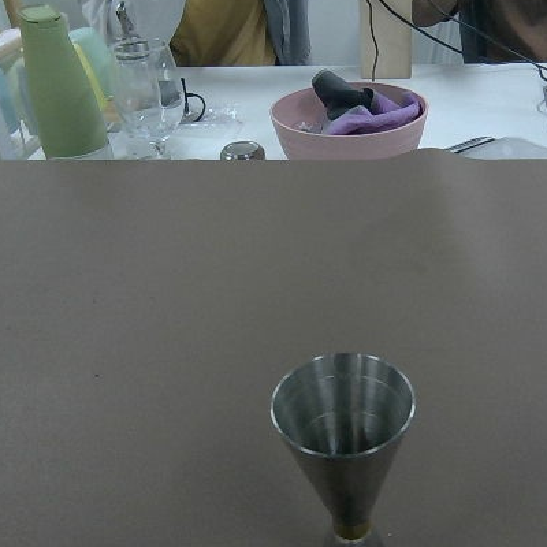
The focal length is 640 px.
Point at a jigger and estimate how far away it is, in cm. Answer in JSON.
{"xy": [343, 408], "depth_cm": 23.3}
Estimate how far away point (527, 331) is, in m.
0.414
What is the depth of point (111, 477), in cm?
32.6
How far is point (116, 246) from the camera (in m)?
0.513
